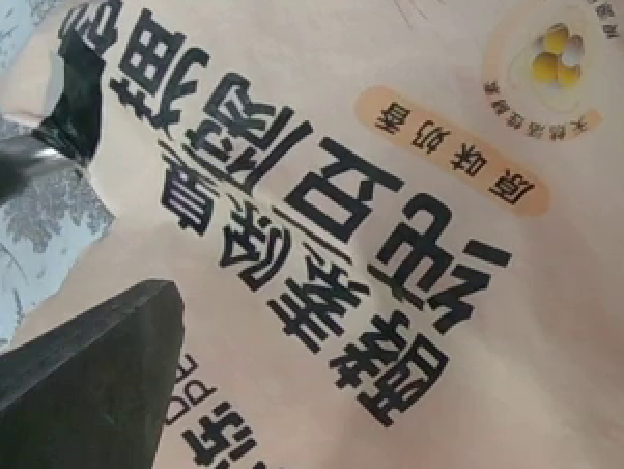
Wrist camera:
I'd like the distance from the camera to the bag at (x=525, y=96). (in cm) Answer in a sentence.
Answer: The camera sees the bag at (x=525, y=96) at a depth of 20.1 cm.
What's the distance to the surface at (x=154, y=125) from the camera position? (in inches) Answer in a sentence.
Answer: The estimated depth of the surface at (x=154, y=125) from the camera is 9.5 in.
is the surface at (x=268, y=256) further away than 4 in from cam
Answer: yes
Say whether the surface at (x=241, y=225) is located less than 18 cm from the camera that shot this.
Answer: no
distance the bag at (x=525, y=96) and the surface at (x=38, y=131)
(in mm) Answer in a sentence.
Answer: Measured in 3D, the distance from the bag at (x=525, y=96) to the surface at (x=38, y=131) is 147 mm.
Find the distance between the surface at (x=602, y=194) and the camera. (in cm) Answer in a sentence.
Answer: The distance between the lens and the surface at (x=602, y=194) is 18.2 cm.
